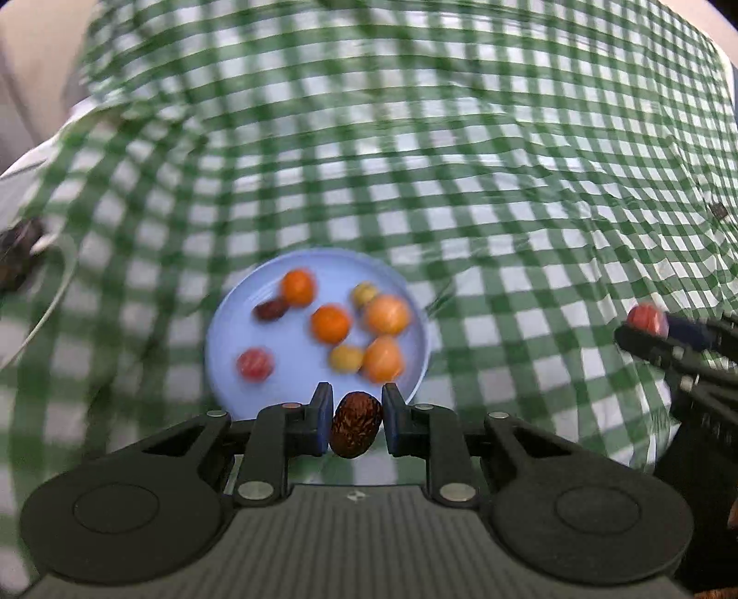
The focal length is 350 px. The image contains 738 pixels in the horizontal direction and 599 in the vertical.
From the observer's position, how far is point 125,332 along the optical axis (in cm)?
25.3

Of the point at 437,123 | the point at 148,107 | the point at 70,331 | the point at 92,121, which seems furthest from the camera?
the point at 437,123

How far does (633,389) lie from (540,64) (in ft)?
1.846

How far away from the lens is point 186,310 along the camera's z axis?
0.323 meters

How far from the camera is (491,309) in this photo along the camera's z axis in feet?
1.104

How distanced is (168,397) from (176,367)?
0.104 ft

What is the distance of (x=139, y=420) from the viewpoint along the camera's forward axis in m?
0.240

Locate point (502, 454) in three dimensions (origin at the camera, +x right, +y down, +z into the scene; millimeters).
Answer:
(36, 37, 75)

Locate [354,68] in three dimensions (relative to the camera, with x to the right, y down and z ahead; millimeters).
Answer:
(-7, -374, 441)

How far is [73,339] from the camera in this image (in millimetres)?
204

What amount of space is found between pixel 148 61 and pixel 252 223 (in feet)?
1.161

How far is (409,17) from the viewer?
15.40 inches

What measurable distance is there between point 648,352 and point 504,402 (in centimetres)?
15.4

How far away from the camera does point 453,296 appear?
1.132 ft

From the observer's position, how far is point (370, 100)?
0.467m

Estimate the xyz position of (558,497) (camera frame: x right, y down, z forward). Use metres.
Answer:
(0.039, 0.037, 0.051)

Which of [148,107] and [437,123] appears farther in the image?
[437,123]

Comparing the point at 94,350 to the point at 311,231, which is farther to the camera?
the point at 311,231

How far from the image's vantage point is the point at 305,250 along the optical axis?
1.257ft

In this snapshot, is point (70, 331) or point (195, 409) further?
point (195, 409)

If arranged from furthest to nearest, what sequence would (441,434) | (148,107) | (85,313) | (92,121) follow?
(148,107)
(92,121)
(85,313)
(441,434)

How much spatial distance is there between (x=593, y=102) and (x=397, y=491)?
758mm

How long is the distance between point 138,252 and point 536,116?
655 millimetres
